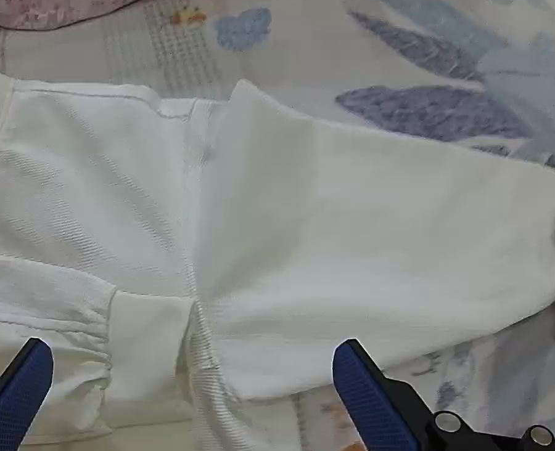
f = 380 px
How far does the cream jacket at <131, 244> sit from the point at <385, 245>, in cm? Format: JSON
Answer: {"estimate_cm": 20.3}
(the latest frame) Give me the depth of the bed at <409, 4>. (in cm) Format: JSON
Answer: {"estimate_cm": 41.0}
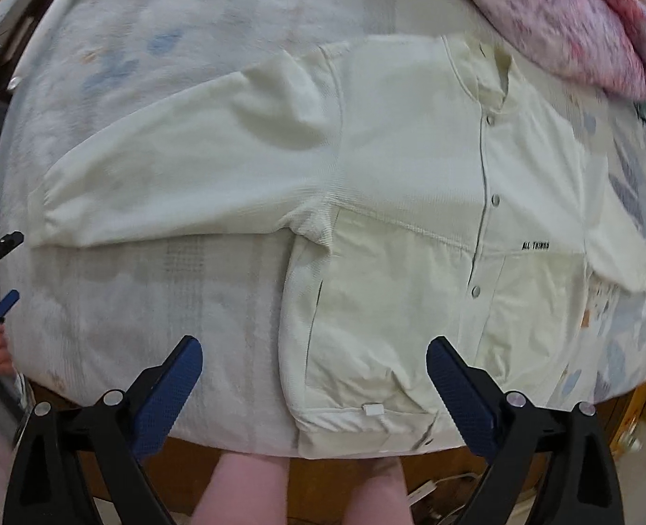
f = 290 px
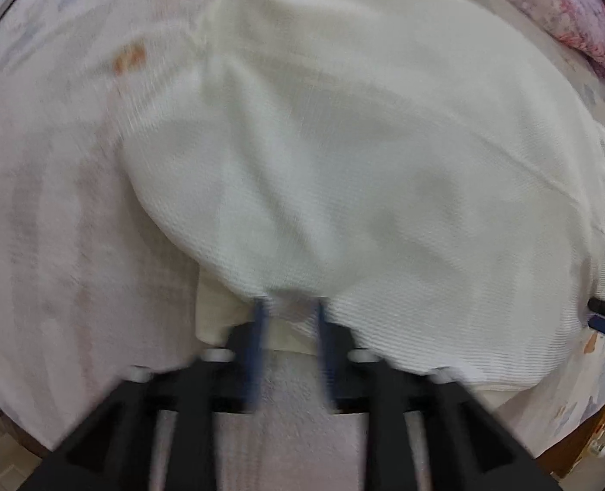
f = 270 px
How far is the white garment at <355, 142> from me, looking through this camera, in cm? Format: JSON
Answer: {"estimate_cm": 11.7}
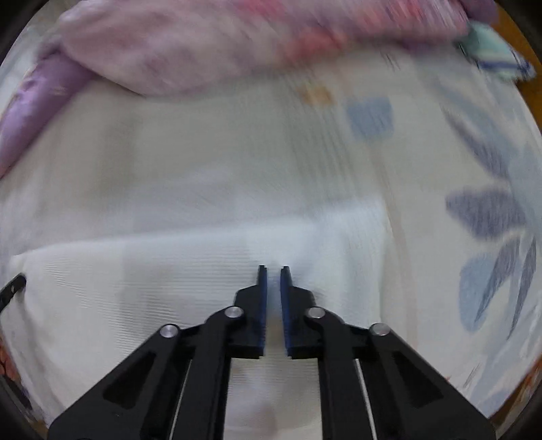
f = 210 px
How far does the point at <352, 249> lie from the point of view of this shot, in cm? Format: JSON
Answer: {"estimate_cm": 15.3}
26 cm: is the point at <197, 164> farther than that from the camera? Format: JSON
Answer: {"estimate": false}
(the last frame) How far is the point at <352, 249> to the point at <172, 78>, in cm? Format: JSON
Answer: {"estimate_cm": 22.5}
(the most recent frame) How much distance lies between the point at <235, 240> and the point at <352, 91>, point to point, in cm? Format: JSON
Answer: {"estimate_cm": 19.3}
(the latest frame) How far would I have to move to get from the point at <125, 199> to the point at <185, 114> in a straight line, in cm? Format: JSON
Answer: {"estimate_cm": 10.5}
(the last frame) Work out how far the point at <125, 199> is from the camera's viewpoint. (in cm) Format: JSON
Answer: {"estimate_cm": 17.6}
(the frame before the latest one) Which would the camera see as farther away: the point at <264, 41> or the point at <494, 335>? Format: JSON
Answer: {"estimate": "point at <494, 335>"}
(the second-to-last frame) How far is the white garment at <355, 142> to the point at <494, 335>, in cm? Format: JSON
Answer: {"estimate_cm": 15.3}
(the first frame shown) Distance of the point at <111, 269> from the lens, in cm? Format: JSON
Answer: {"estimate_cm": 26.1}
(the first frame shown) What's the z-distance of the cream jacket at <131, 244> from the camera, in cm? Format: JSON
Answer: {"estimate_cm": 26.9}
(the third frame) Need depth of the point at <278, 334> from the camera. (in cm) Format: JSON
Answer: {"estimate_cm": 12.1}
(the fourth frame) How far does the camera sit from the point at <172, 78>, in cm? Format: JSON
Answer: {"estimate_cm": 15.2}
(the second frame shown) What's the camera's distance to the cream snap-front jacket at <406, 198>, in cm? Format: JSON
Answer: {"estimate_cm": 33.0}
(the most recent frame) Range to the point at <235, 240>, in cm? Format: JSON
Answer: {"estimate_cm": 15.9}
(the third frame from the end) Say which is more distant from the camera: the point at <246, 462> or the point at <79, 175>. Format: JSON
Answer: {"estimate": "point at <246, 462>"}
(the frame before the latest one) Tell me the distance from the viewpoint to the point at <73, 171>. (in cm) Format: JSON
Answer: {"estimate_cm": 12.2}
